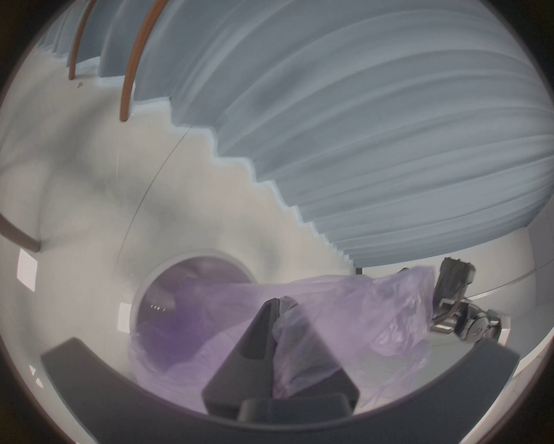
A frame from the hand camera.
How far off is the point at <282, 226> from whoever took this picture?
78.3 cm
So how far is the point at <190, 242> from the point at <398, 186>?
87.8 cm
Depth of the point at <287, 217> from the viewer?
84.1 cm
